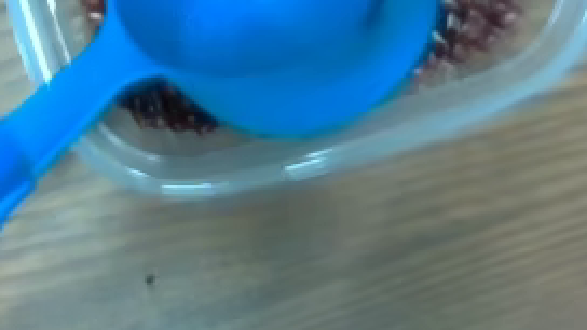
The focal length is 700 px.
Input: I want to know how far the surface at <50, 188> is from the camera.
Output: Roughly 10.0 inches.
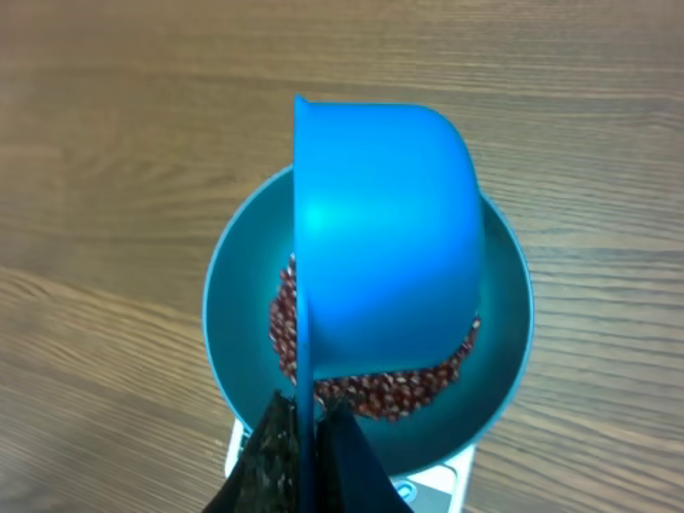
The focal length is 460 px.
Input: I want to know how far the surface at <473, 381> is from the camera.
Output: Roughly 10.1 inches.
